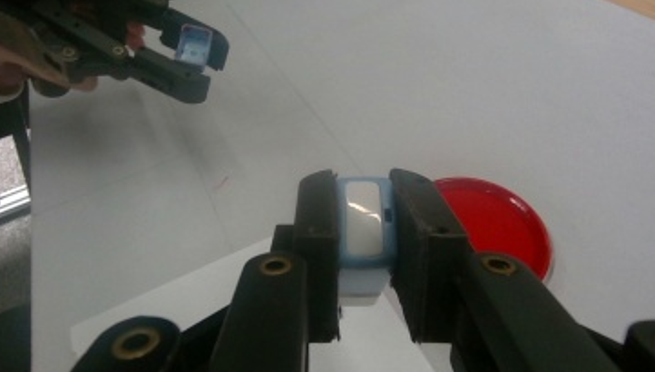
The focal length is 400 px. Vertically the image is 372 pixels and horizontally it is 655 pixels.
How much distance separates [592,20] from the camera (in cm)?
33.8

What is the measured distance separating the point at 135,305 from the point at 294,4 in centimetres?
31.9

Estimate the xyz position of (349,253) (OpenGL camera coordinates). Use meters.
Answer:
(0.005, -0.015, -0.087)

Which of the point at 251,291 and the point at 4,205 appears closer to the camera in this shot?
the point at 251,291

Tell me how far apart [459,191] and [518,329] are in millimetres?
171

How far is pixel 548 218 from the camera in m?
0.218

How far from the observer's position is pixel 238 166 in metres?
0.263

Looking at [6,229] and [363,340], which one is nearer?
[363,340]

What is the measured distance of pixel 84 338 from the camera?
7.73 inches

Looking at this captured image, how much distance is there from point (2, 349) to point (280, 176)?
19.0 cm

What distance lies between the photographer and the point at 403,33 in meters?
0.347

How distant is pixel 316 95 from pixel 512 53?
0.164m

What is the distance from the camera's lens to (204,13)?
1.309ft

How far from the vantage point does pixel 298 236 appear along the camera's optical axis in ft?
0.246

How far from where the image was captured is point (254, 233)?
0.750 feet

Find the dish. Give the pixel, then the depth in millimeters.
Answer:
(499, 220), 205 millimeters

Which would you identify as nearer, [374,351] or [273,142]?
[374,351]

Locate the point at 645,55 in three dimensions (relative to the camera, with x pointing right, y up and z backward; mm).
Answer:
(247, 102, -302)
